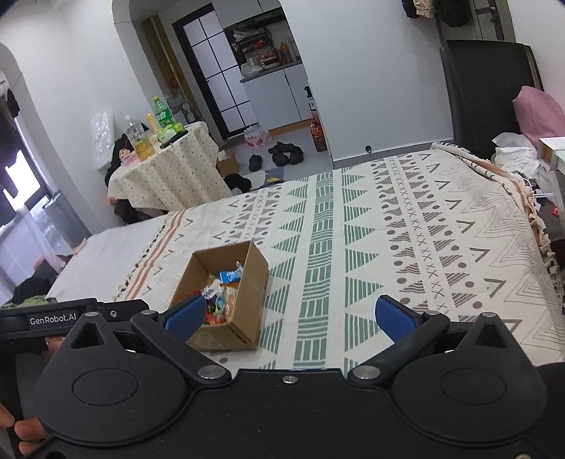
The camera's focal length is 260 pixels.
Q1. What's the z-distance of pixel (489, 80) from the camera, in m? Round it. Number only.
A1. 0.52

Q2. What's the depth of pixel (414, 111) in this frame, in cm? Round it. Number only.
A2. 142

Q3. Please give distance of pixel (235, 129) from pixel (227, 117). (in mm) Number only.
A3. 192

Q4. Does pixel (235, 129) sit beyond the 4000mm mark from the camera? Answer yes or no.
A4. no

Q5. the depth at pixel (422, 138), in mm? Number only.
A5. 1530

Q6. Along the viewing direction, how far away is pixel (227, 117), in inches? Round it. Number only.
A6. 126

